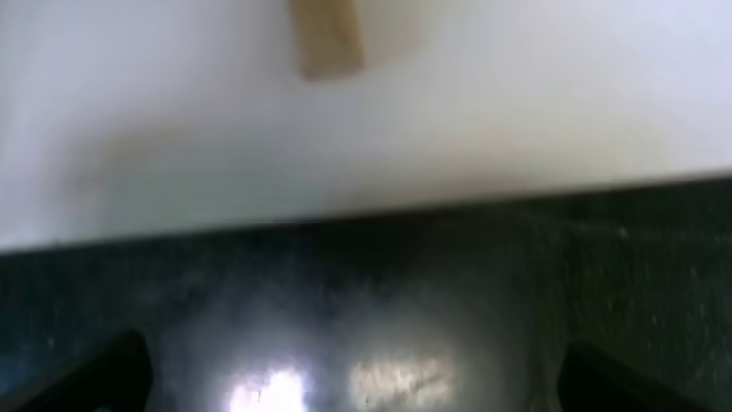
camera depth of the surface at (526, 299): 20.8 centimetres
which nearer the tan strip located at (325, 23) or the surface at (346, 395): The tan strip located at (325, 23)
greater camera distance (the surface at (489, 270), the surface at (393, 197)): The surface at (489, 270)
viewer distance to the surface at (529, 48): 11.5 centimetres
range to the surface at (590, 65): 11.7 centimetres
the tan strip located at (325, 23) distance from the surface at (44, 74): 7.0 centimetres
